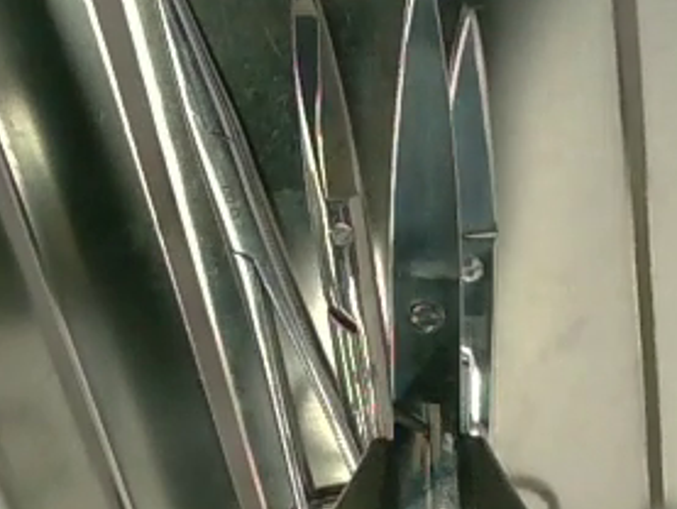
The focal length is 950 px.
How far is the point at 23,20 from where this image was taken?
172 mm

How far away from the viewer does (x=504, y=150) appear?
0.590ft

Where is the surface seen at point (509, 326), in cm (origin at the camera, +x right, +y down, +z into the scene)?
(3.6, 1.5, 19.4)

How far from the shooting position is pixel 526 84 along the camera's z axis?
0.18 meters

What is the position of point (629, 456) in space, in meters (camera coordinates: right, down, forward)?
(0.066, 0.046, 0.208)

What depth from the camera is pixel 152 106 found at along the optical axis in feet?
0.58

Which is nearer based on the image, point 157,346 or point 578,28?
point 578,28

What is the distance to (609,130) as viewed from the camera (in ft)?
0.59

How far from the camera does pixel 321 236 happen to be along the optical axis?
18.5cm

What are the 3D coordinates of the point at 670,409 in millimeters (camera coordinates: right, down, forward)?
(74, 34, 203)

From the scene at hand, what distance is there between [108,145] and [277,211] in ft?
0.11

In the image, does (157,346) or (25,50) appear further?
(157,346)

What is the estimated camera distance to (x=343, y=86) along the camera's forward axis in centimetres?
17.6

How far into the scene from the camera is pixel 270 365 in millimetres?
198

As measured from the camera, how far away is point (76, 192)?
18.4 cm

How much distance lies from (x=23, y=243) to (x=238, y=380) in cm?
5.0

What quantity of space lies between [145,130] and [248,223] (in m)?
0.03

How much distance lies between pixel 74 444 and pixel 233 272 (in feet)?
0.17

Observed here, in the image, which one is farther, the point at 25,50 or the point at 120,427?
the point at 120,427

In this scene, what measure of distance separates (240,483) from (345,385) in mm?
34
